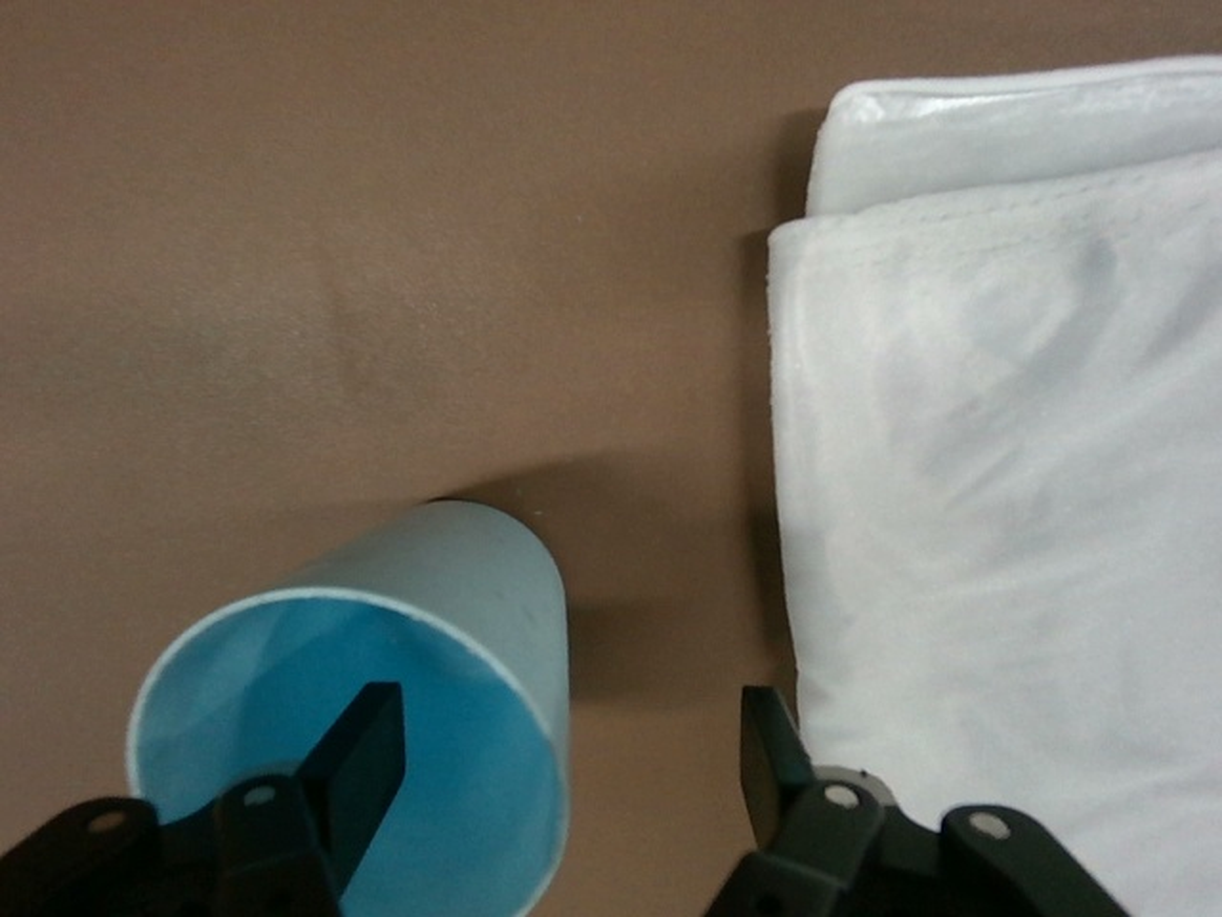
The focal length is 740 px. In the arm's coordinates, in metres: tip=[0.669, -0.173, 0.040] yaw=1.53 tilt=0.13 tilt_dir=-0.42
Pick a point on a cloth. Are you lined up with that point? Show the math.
Cloth: at (995, 291)
Where the gripper would land: (570, 746)
Error right in the picture: about 0.099 m
Error up in the picture: about 0.097 m
Picture right, in the arm's axes = (cos(yaw), sin(yaw)) = (cos(1.53), sin(1.53)) = (0.041, 0.999)
Picture up, in the arm's axes = (-sin(yaw), cos(yaw)) = (-0.999, 0.041)
Move = error right * picture right + error up * picture up = 0.099 * (0.041, 0.999) + 0.097 * (-0.999, 0.041) = (-0.093, 0.103) m
New position = tip + move = (0.669, -0.173) + (-0.093, 0.103) = (0.576, -0.070) m
Length of the move = sqrt((-0.093)^2 + 0.103^2) = 0.139 m
Lined up (within 0.02 m)? 0.139 >= 0.02, so no
